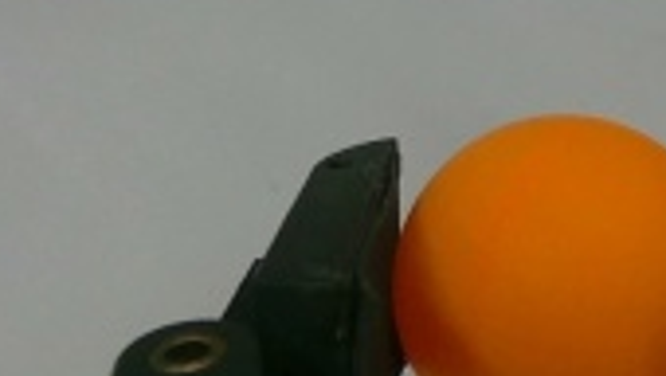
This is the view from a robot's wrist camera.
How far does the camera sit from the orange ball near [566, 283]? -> 7.5 cm
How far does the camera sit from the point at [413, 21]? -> 21.8 cm
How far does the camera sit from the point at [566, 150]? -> 8.0 cm
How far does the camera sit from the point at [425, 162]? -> 19.7 cm
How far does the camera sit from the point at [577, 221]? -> 7.5 cm
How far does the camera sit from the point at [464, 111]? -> 20.3 cm
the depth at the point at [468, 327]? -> 8.0 cm
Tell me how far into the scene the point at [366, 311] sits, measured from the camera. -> 7.7 cm
